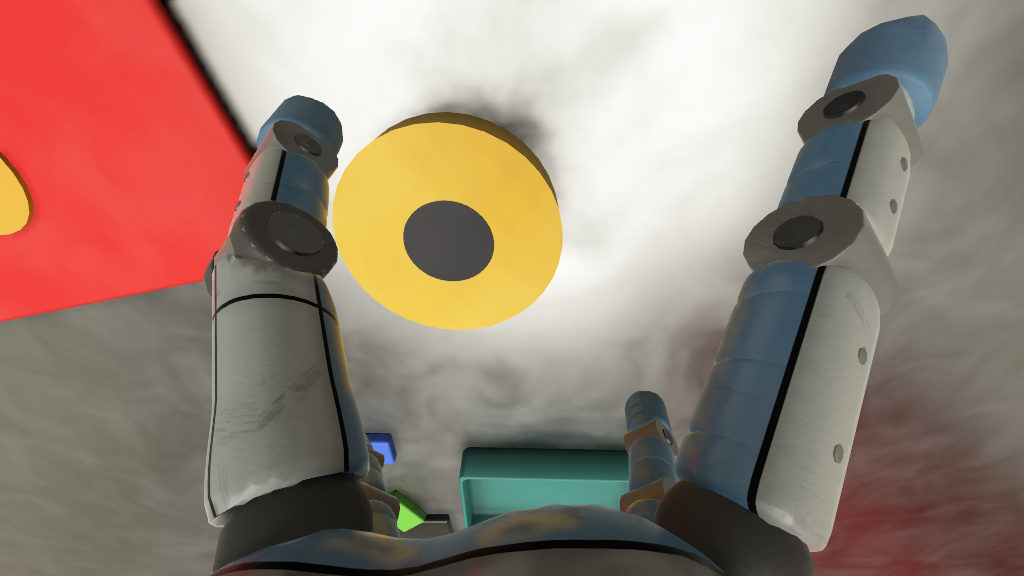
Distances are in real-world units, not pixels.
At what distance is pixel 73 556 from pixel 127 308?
43.3cm

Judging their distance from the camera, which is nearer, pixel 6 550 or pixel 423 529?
pixel 423 529

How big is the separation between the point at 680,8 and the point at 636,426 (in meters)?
0.151

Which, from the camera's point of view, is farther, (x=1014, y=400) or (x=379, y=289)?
(x=1014, y=400)

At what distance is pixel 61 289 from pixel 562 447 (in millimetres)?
312

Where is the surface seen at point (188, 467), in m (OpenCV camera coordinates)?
(-0.264, 0.147, 0.313)

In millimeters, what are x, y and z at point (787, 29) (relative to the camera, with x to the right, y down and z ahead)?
(100, -94, 139)

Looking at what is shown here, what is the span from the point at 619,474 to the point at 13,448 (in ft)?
1.540

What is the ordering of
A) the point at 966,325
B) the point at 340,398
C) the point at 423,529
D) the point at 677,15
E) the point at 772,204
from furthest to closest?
1. the point at 423,529
2. the point at 966,325
3. the point at 772,204
4. the point at 677,15
5. the point at 340,398

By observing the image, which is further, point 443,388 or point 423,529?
point 423,529

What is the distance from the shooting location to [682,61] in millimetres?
145

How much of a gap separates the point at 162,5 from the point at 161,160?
0.058 m

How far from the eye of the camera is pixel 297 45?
145mm

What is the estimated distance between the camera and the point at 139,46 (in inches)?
5.46

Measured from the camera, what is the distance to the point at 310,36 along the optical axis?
0.469 feet

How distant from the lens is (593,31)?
0.141 m

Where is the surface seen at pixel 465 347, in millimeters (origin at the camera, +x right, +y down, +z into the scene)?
(-28, 36, 232)

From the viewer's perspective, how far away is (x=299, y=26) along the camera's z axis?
141 millimetres

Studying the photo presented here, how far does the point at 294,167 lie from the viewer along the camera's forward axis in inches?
2.83

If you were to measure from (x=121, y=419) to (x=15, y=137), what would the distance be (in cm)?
21.3

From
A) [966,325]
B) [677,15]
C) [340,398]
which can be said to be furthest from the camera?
[966,325]

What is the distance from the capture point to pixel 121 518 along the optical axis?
366 mm

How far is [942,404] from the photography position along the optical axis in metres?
0.254
